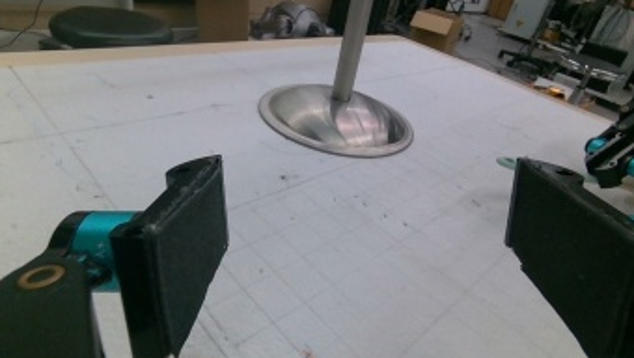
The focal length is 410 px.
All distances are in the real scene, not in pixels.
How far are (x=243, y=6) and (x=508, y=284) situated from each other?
224.7 cm

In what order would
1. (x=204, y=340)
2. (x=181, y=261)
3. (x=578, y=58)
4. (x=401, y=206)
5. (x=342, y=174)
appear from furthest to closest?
(x=578, y=58) → (x=342, y=174) → (x=401, y=206) → (x=204, y=340) → (x=181, y=261)

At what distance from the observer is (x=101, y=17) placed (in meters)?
1.167

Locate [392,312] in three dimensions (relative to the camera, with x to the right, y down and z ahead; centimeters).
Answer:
(3.8, 6.7, 20.6)

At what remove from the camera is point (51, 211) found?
0.728 ft

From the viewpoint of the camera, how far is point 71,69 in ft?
1.223

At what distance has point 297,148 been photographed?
32.6 cm

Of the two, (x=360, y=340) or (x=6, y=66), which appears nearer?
(x=360, y=340)

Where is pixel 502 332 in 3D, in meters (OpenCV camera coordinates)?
(0.095, 0.079, 0.207)

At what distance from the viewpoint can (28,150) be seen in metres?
0.263

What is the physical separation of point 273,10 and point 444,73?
2323 millimetres

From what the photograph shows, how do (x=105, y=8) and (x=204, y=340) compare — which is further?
(x=105, y=8)

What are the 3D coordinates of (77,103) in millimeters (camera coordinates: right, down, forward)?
(-190, -60, 323)

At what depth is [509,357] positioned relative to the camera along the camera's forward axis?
0.195 m

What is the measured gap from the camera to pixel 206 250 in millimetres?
87

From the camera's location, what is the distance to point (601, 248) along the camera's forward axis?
0.230ft

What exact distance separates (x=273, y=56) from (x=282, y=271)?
35.8 cm

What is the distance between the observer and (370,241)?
247 millimetres

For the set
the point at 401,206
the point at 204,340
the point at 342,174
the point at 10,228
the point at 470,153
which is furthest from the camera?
the point at 470,153

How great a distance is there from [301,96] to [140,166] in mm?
180

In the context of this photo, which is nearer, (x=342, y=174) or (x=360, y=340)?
(x=360, y=340)

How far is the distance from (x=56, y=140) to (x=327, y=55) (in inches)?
14.76

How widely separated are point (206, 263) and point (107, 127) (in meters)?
0.258
